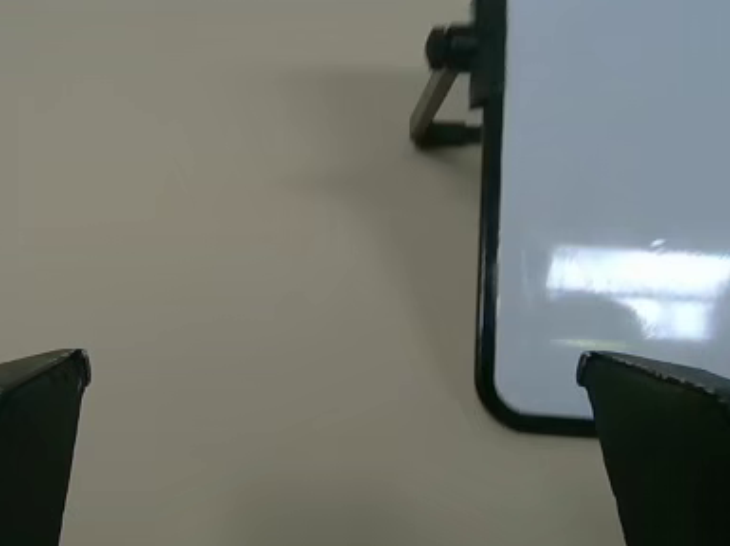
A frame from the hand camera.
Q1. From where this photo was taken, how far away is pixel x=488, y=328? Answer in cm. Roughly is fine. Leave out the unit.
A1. 19

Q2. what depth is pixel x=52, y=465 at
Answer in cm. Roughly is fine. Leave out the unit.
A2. 8

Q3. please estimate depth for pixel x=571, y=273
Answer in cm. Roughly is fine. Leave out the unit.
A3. 20

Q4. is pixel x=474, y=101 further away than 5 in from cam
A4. Yes

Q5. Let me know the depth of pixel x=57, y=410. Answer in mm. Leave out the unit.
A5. 87

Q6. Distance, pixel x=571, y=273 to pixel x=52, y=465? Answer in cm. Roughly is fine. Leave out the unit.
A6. 15

